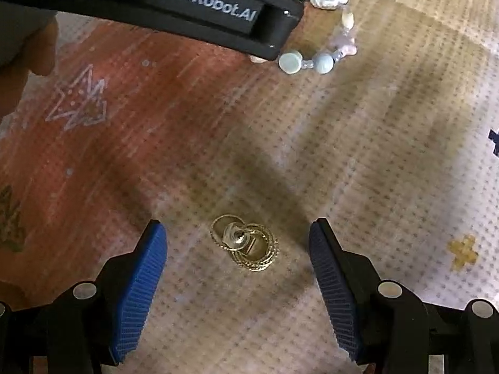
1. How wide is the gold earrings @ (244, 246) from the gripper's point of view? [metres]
0.016 m
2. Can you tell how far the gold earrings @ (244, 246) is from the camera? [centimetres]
12.2 cm
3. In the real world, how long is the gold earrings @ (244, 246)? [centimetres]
2.7 cm
